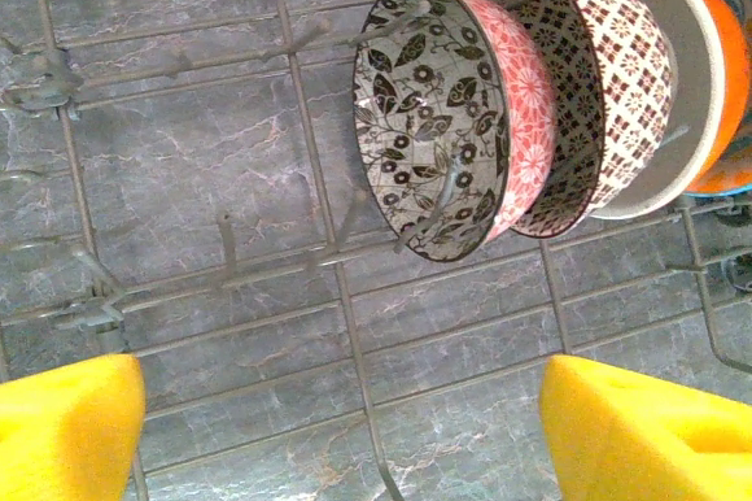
In a selfie-style mirrored version of this photo, is the pink bowl at (x=528, y=86) on the right side?
no
Which way should the brown leaf-patterned bowl at (x=598, y=36) slide to get farther from the centre of the photo, left or right?
right
